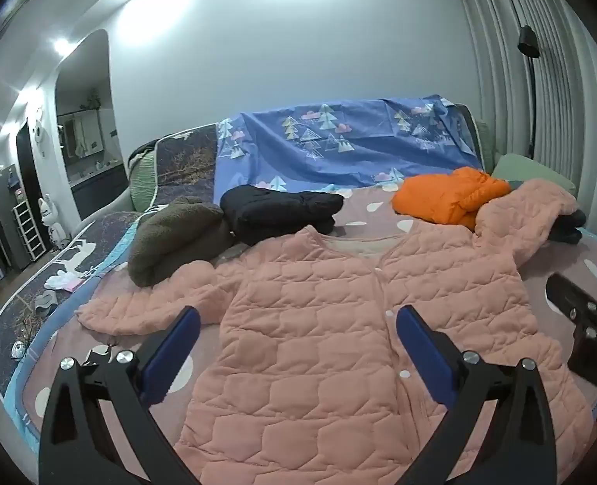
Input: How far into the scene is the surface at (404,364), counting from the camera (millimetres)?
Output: 218 mm.
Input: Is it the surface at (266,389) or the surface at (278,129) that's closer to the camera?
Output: The surface at (266,389) is nearer.
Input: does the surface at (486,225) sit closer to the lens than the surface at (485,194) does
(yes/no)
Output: Yes.
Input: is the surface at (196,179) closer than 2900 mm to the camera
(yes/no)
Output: Yes.
